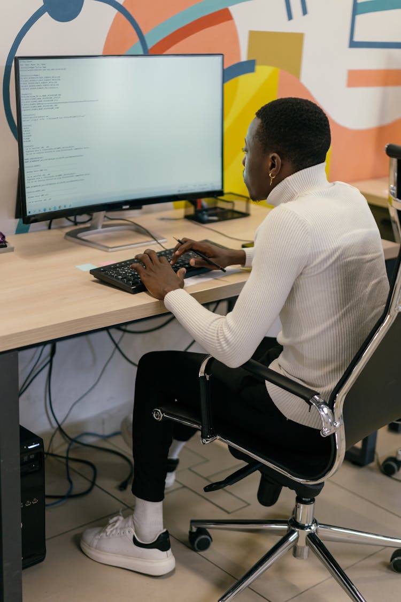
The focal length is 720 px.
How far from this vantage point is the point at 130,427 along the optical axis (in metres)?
2.58

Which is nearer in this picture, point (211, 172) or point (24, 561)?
point (24, 561)

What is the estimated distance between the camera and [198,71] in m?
2.23

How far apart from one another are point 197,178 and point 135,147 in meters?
0.26

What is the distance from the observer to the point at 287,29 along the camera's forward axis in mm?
2711

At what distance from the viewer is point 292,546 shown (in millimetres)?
1908

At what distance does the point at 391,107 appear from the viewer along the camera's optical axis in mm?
3277

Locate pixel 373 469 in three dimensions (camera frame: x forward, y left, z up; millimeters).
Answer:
(2551, -611, -591)

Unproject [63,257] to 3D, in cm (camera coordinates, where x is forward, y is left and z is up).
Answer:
(201, 38, 12)

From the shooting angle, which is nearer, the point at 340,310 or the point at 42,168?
the point at 340,310

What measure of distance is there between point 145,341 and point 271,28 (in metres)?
1.25

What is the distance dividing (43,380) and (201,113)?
3.36ft

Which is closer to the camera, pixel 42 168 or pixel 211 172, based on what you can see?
pixel 42 168

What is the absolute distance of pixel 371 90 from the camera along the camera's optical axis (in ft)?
10.3

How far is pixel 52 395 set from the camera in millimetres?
2492

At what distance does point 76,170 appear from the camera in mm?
2049

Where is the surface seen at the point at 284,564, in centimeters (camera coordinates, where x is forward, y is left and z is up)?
(201, -23, -73)

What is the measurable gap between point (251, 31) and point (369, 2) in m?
0.68

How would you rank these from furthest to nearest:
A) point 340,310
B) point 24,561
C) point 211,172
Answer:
point 211,172, point 24,561, point 340,310

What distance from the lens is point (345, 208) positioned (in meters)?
1.56

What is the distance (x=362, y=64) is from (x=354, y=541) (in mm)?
1976

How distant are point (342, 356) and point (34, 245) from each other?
992mm

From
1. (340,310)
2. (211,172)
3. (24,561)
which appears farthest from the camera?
(211,172)
